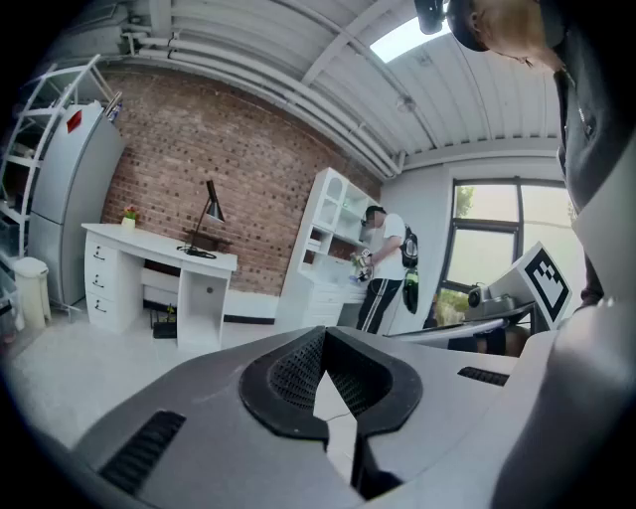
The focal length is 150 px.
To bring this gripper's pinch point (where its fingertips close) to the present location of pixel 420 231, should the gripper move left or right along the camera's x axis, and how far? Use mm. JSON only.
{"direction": "right", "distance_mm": 1313}

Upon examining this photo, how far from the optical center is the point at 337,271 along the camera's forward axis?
1426 mm

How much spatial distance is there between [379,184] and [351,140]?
1.006m

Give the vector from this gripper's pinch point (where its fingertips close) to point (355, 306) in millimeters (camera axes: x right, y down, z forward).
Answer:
(419, 610, 1697)

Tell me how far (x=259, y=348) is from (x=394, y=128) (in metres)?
2.497

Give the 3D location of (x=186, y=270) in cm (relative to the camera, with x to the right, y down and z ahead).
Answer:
(-89.2, 11.2, 79.6)

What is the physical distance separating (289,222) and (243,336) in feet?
4.226

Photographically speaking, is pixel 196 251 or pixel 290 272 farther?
pixel 290 272

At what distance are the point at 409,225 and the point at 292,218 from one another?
158.3 cm

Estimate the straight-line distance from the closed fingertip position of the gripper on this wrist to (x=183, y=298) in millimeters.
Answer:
1208

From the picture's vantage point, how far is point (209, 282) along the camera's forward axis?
117.1 cm

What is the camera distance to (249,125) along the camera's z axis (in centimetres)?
121.5

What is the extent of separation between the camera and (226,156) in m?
1.173

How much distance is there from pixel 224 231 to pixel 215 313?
0.802 metres

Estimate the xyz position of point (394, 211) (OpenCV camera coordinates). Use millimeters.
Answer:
(1129, -665, 2157)

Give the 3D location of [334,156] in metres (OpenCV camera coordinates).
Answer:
(0.178, -1.320, 1.824)

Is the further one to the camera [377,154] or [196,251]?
[377,154]

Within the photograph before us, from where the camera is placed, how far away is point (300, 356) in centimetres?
7.8

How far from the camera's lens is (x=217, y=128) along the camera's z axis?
1.052 meters

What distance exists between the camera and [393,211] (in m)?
2.164

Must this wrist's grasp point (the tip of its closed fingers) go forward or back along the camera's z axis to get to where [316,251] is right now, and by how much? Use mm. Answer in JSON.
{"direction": "forward", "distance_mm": 1470}

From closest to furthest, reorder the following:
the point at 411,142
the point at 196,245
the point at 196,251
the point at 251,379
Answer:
the point at 251,379 < the point at 196,251 < the point at 196,245 < the point at 411,142

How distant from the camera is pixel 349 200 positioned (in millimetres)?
1821

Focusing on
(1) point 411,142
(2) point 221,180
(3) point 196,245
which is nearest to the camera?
(3) point 196,245

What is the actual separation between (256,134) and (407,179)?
216.5 cm

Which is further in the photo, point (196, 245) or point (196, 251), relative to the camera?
point (196, 245)

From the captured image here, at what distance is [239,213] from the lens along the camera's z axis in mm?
1356
